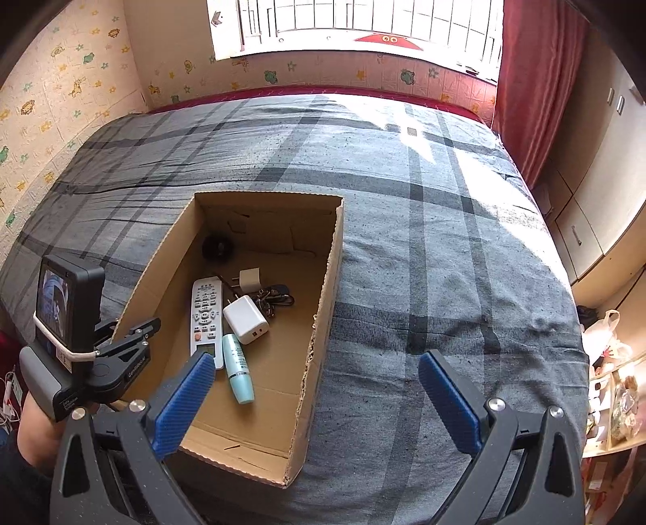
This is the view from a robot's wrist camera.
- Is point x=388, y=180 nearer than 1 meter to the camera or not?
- Yes.
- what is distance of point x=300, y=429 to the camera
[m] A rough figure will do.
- Approx. 0.17 meters.
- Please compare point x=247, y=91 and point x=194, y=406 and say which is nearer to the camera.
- Point x=194, y=406.
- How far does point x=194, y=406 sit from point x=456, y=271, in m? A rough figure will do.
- Approx. 0.38 meters.
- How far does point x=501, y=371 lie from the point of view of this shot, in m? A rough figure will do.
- Approx. 0.26 meters.
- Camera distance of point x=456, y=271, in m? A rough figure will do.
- Approx. 0.35 meters.
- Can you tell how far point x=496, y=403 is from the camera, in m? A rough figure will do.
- Approx. 0.07 meters.
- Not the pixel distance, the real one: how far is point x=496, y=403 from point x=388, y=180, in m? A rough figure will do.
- Approx. 0.49 meters.
